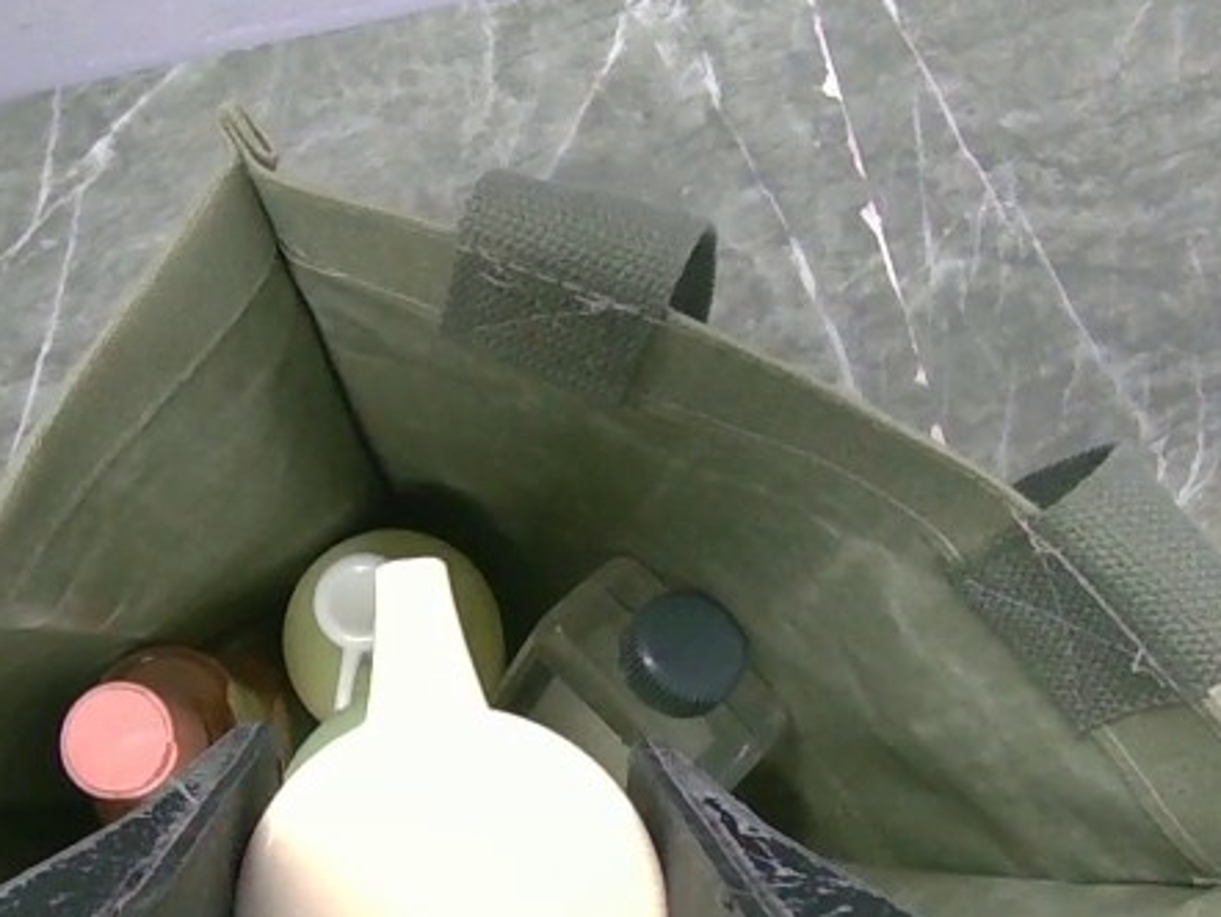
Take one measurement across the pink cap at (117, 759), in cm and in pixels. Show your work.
Actual size: about 3.0 cm
Edges: (94, 796), (157, 696)
Apparent size = sqrt((157 - 94)^2 + (796 - 696)^2) = 118 px
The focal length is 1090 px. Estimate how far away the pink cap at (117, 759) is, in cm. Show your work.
Distance = focal length * actual size / apparent size = 1090 * 3.0 / 118 = 27.7 cm
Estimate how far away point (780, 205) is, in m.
0.521
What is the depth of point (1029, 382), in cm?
49.6
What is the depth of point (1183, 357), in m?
0.494
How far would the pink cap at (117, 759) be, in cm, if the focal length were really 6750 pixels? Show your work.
Distance = focal length * actual size / apparent size = 6750 * 3.0 / 118 = 171.6 cm
